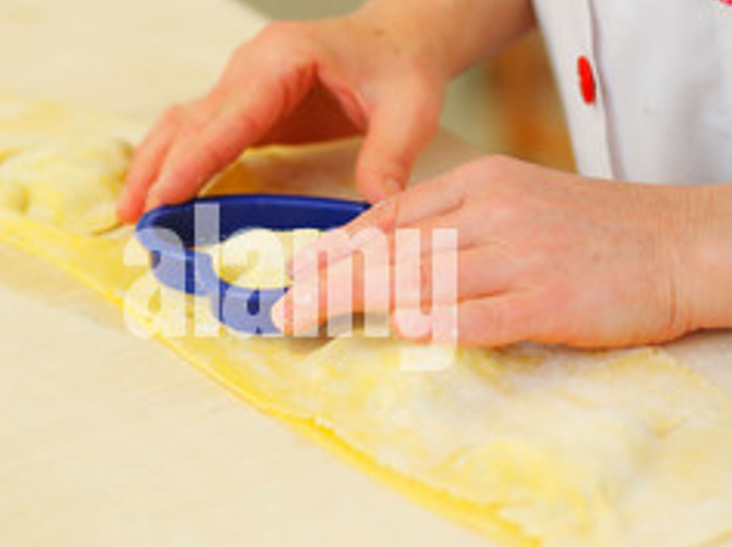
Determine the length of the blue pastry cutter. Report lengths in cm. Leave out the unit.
9.0

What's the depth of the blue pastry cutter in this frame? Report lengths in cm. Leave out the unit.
101.4

